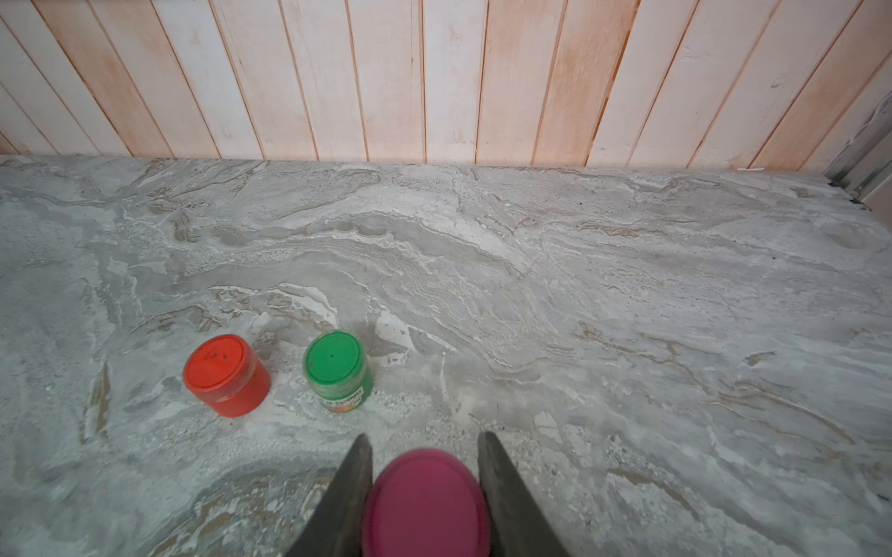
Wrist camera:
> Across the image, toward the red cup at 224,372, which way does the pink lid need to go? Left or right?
left
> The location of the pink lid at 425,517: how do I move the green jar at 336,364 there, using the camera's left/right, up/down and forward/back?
4.9 cm right, 1.0 cm down, 9.3 cm back
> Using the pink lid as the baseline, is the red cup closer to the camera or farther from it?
farther
